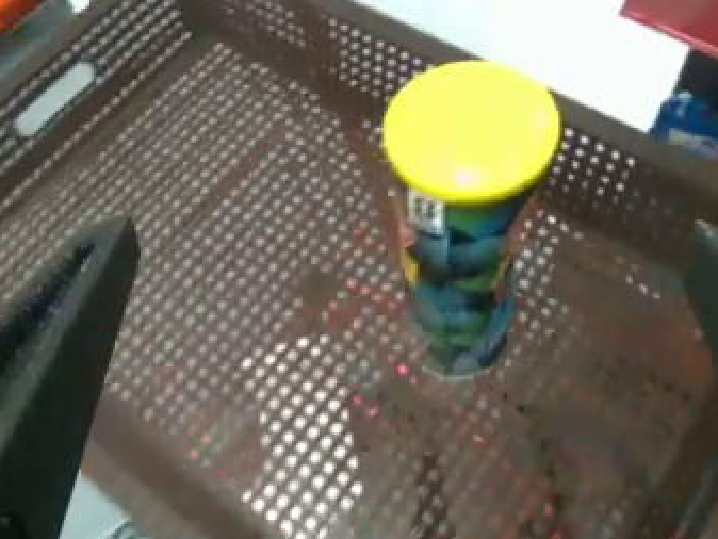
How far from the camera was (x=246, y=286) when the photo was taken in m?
0.492

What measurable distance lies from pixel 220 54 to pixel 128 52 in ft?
0.234

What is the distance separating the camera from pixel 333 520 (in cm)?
43.0

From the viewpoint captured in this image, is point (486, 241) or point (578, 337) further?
point (578, 337)

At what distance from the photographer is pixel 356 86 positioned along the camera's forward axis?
1.732 ft

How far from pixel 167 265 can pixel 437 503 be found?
0.820ft

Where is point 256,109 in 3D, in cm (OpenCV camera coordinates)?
(-8.0, -12.3, 54.2)

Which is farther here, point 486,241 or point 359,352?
point 359,352

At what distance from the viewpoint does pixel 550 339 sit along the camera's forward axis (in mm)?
456

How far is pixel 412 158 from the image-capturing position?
27.5 cm

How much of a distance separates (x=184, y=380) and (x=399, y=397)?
0.146 metres

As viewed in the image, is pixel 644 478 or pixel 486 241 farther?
pixel 644 478

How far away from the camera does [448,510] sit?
0.426m

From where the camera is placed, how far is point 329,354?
0.469 metres

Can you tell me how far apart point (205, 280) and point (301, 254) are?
7.1 cm

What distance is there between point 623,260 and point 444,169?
0.824 feet

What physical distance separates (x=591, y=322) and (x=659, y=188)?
95 mm

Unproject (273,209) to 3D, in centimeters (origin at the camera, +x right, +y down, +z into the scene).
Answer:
(-6.3, -4.3, 51.2)

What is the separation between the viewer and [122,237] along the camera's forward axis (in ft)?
0.397

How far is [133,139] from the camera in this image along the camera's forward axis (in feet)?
1.784

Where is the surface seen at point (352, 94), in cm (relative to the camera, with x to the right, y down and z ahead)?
(-0.5, -13.2, 53.5)
